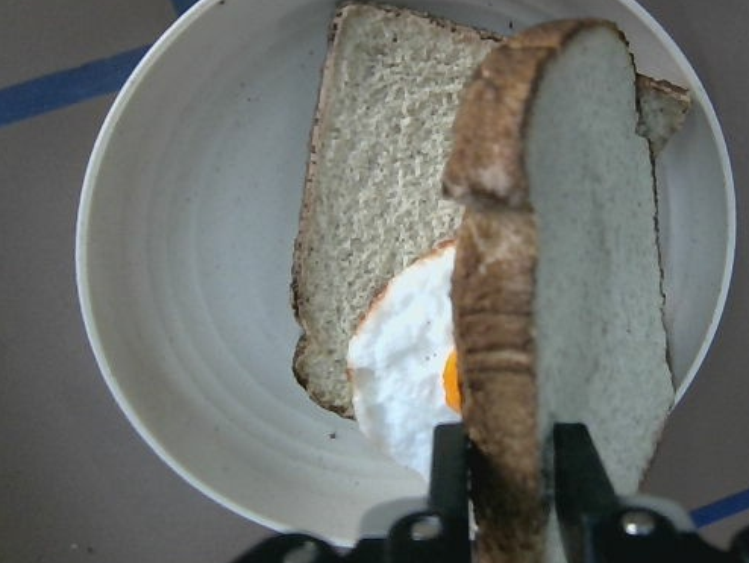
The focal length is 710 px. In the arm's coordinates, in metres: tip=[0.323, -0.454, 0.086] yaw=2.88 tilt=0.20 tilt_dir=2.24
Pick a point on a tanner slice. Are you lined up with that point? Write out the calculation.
Tanner slice: pixel (390, 181)
Where the gripper would land: (511, 466)
Error right in the picture: about -0.020 m
Error up in the picture: about 0.055 m
Picture right, in the arm's axes = (cos(yaw), sin(yaw)) = (cos(2.88), sin(2.88)) = (-0.966, 0.259)
Picture up, in the arm's axes = (-sin(yaw), cos(yaw)) = (-0.259, -0.966)
Move = error right * picture right + error up * picture up = -0.020 * (-0.966, 0.259) + 0.055 * (-0.259, -0.966) = (0.005, -0.058) m
Goal = tip + move = (0.323, -0.454) + (0.005, -0.058) = (0.328, -0.512) m
Distance to move = sqrt(0.005^2 + (-0.058)^2) = 0.058 m
Lined up (within 0.02 m)? 0.058 >= 0.02, so no
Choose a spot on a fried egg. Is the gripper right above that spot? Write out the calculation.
Fried egg: pixel (402, 366)
Where the gripper would land: (511, 466)
Error right in the picture: about -0.020 m
Error up in the picture: about -0.004 m
Picture right, in the arm's axes = (cos(yaw), sin(yaw)) = (cos(2.88), sin(2.88)) = (-0.966, 0.259)
Picture up, in the arm's axes = (-sin(yaw), cos(yaw)) = (-0.259, -0.966)
Move = error right * picture right + error up * picture up = -0.020 * (-0.966, 0.259) + (-0.004) * (-0.259, -0.966) = (0.020, -0.001) m
Goal = tip + move = (0.323, -0.454) + (0.020, -0.001) = (0.343, -0.455) m
Distance to move = sqrt(0.020^2 + (-0.001)^2) = 0.02002 m
Lined up (within 0.02 m)? 0.02002 >= 0.02, so no
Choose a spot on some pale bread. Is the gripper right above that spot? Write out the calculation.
Pale bread: pixel (587, 304)
Where the gripper would land: (511, 466)
Error right in the picture: about 0.018 m
Error up in the picture: about 0.037 m
Picture right, in the arm's axes = (cos(yaw), sin(yaw)) = (cos(2.88), sin(2.88)) = (-0.966, 0.259)
Picture up, in the arm's axes = (-sin(yaw), cos(yaw)) = (-0.259, -0.966)
Move = error right * picture right + error up * picture up = 0.018 * (-0.966, 0.259) + 0.037 * (-0.259, -0.966) = (-0.027, -0.031) m
Goal = tip + move = (0.323, -0.454) + (-0.027, -0.031) = (0.296, -0.485) m
Distance to move = sqrt((-0.027)^2 + (-0.031)^2) = 0.041 m
Lined up (within 0.02 m)? 0.041 >= 0.02, so no
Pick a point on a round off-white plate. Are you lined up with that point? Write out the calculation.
Round off-white plate: pixel (169, 304)
Where the gripper would land: (511, 466)
Error right in the picture: about -0.090 m
Error up in the picture: about 0.018 m
Picture right, in the arm's axes = (cos(yaw), sin(yaw)) = (cos(2.88), sin(2.88)) = (-0.966, 0.259)
Picture up, in the arm's axes = (-sin(yaw), cos(yaw)) = (-0.259, -0.966)
Move = error right * picture right + error up * picture up = -0.090 * (-0.966, 0.259) + 0.018 * (-0.259, -0.966) = (0.082, -0.041) m
Goal = tip + move = (0.323, -0.454) + (0.082, -0.041) = (0.405, -0.495) m
Distance to move = sqrt(0.082^2 + (-0.041)^2) = 0.092 m
Lined up (within 0.02 m)? 0.092 >= 0.02, so no
